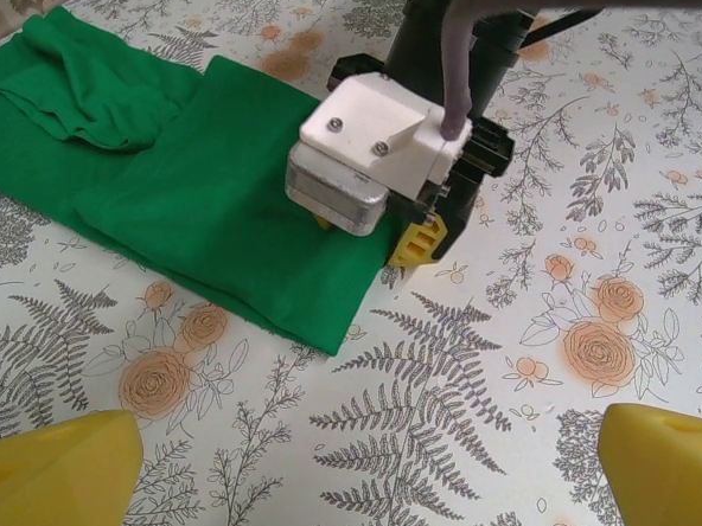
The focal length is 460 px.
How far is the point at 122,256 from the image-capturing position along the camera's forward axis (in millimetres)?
308

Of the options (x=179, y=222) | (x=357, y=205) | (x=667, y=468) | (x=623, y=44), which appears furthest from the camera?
(x=623, y=44)

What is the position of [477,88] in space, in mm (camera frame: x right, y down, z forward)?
(59, -82, 215)

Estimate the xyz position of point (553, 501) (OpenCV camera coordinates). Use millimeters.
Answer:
(98, 116, 220)

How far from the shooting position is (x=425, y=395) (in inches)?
9.88

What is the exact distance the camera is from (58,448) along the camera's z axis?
0.251 ft

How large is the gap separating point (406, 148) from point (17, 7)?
53.7 centimetres

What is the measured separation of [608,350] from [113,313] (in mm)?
296

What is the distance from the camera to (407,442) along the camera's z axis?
23.8cm

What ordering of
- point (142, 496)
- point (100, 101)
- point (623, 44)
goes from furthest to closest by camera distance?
1. point (623, 44)
2. point (100, 101)
3. point (142, 496)

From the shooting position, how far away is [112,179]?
333 millimetres

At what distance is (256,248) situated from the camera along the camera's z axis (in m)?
0.30

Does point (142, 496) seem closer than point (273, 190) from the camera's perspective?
Yes

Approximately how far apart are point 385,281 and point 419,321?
0.111 feet

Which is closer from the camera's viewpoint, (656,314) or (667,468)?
(667,468)

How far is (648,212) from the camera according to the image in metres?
0.31

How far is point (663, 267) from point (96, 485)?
0.32 meters

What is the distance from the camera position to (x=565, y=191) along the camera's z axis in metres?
0.32

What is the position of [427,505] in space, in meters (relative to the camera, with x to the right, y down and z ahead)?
(0.037, 0.117, 0.222)

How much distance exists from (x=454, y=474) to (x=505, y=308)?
0.328 feet

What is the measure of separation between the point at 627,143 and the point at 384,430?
0.28 m

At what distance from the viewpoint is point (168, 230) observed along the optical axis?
1.020 feet

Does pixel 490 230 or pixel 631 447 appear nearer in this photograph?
pixel 631 447
